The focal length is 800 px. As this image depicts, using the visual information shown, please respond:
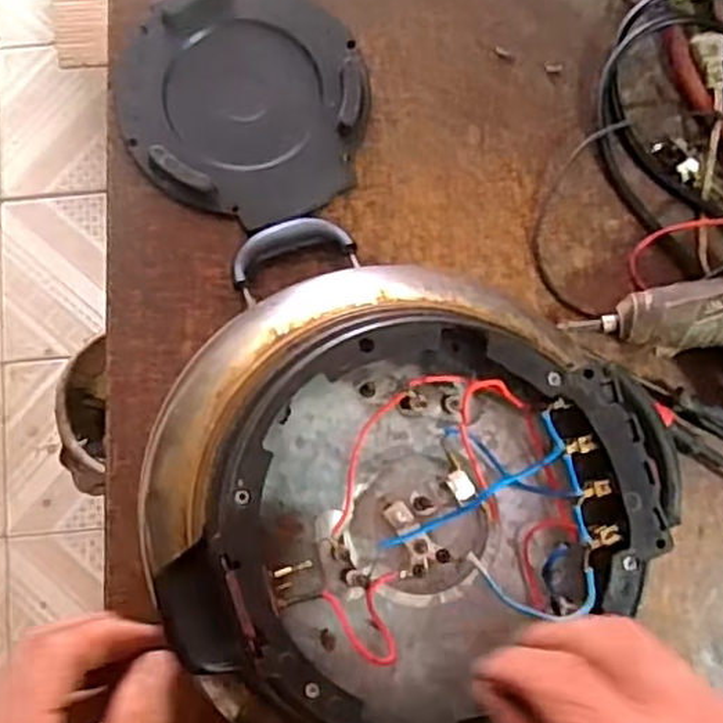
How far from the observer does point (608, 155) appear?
0.620m

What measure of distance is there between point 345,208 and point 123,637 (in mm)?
361

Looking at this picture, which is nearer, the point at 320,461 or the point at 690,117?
the point at 320,461

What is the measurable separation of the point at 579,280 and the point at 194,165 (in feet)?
0.976

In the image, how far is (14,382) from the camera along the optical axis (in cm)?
132.8

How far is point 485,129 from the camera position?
0.621 metres

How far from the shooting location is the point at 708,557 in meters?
0.586

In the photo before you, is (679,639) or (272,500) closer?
(272,500)

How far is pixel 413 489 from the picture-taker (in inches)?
16.79

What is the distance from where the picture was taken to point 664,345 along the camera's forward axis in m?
0.572

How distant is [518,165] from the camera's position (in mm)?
617

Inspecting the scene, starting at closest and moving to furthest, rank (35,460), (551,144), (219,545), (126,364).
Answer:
(219,545)
(126,364)
(551,144)
(35,460)

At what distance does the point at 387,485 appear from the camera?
16.74 inches

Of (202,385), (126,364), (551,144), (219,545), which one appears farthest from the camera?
(551,144)

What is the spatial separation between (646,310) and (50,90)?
1247 mm

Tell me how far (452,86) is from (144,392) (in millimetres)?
330

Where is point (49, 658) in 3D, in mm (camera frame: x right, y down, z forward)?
(-127, 120, 316)

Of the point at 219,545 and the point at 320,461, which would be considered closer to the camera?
the point at 219,545

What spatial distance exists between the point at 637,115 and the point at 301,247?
28.8 cm

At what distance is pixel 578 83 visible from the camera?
63.1cm

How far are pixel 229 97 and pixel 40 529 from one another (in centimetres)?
95.1

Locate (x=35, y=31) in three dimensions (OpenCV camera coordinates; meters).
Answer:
(-0.618, -0.626, 1.474)

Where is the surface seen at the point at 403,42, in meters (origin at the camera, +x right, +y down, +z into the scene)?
(0.032, -0.247, 0.624)
